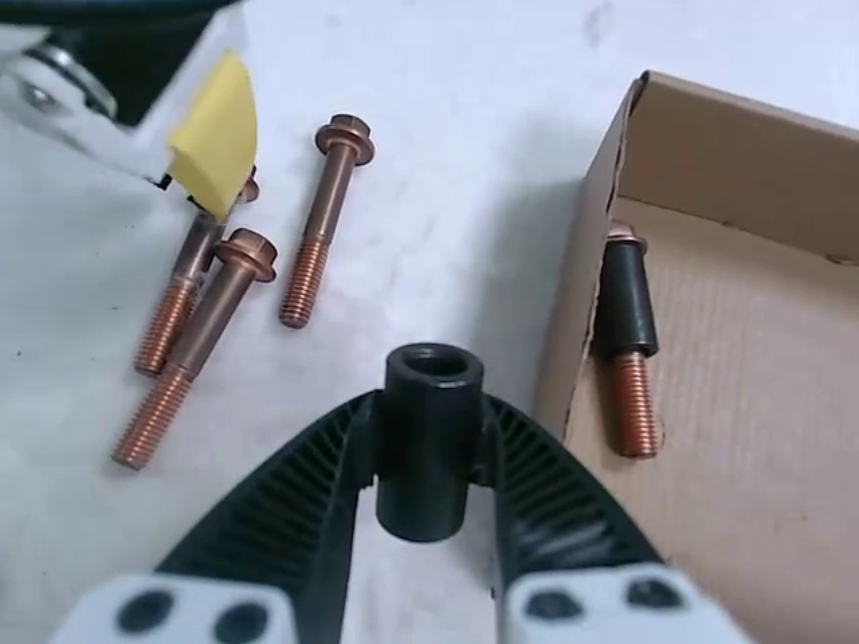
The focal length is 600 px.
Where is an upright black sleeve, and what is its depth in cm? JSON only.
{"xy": [430, 436], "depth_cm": 11.8}
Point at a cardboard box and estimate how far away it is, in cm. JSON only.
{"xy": [725, 148], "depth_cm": 19.2}
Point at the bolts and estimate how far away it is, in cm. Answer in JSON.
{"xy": [320, 222], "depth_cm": 20.2}
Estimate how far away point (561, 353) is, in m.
0.17
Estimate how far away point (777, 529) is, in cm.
18.5
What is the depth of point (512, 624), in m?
0.07
